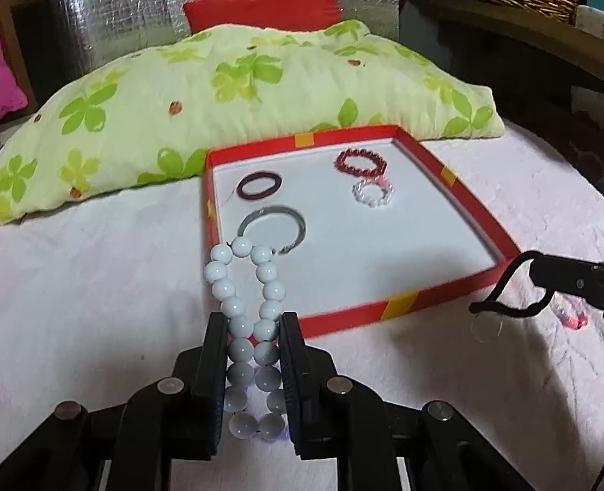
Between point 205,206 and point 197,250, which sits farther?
point 205,206

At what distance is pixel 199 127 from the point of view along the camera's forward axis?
1.246 feet

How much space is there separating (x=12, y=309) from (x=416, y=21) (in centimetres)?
120.0

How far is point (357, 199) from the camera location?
0.355m

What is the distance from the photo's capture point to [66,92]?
40.9 cm

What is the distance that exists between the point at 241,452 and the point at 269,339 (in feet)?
0.372

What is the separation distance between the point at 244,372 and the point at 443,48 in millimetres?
1193

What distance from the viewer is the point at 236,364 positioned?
0.117m

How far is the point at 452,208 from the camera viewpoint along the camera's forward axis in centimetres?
35.0

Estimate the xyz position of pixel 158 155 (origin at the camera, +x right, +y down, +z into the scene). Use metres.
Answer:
(-0.175, -0.112, 0.374)

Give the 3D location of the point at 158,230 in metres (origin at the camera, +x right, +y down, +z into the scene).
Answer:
(-0.154, -0.016, 0.336)

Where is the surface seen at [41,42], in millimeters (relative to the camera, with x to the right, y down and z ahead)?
(-711, -584, 597)

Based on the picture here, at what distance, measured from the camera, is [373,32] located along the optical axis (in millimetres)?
852

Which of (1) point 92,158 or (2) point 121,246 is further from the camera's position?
(1) point 92,158

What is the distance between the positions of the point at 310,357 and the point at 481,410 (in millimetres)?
184

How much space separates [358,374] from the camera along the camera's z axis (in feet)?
0.726

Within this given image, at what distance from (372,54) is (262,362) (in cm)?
48.6

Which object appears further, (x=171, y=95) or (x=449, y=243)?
(x=171, y=95)

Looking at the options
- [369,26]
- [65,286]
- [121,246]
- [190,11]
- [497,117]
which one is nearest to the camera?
[65,286]

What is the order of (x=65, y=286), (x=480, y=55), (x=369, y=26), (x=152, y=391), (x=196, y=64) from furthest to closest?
(x=480, y=55), (x=369, y=26), (x=196, y=64), (x=65, y=286), (x=152, y=391)

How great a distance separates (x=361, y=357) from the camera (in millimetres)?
231

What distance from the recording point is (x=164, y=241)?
32.3 cm

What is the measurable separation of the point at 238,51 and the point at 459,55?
2.900 ft
